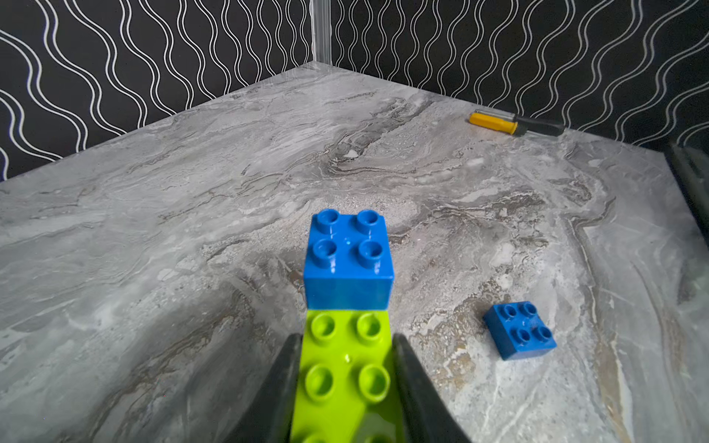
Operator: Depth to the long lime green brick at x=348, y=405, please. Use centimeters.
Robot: Approx. 6.9 cm.
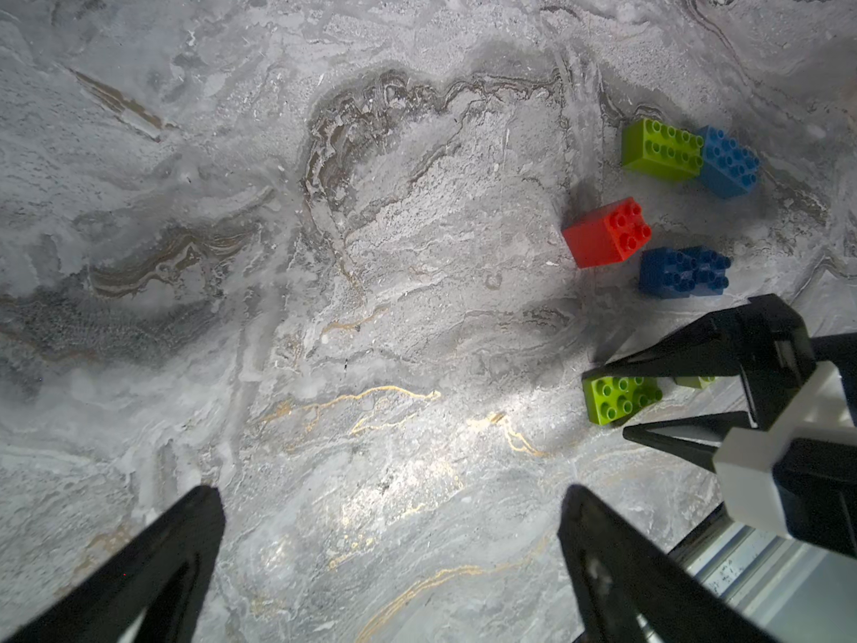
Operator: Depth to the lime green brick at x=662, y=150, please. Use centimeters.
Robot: Approx. 28.6 cm.
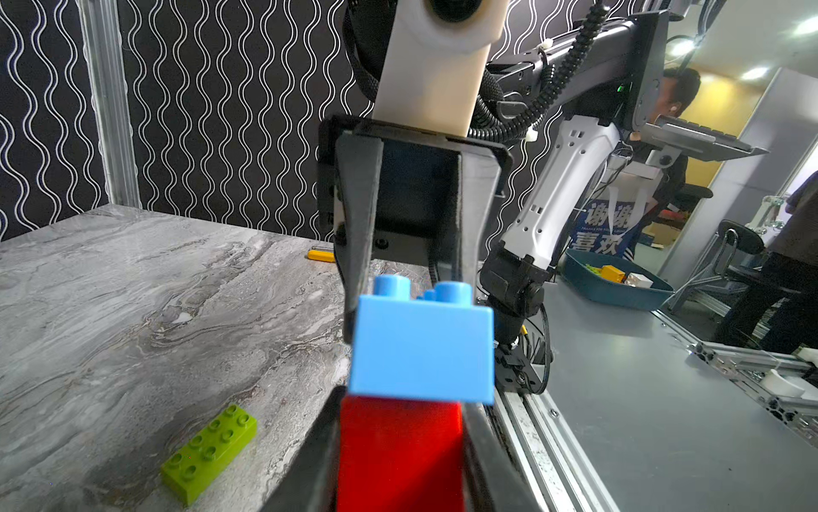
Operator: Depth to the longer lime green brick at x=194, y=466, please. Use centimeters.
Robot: Approx. 22.9 cm.
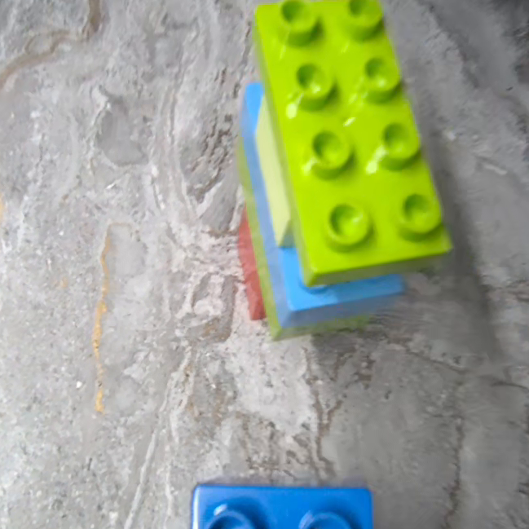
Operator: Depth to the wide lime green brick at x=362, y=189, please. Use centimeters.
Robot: Approx. 12.0 cm.
